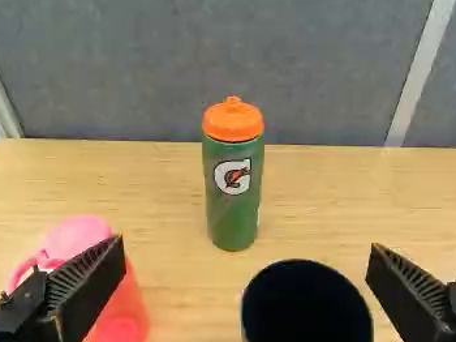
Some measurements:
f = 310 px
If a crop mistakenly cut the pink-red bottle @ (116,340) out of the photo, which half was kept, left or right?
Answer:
right
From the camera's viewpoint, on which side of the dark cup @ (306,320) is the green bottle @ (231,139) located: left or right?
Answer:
left
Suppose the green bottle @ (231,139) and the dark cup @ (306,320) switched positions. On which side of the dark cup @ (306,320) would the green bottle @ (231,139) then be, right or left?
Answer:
right
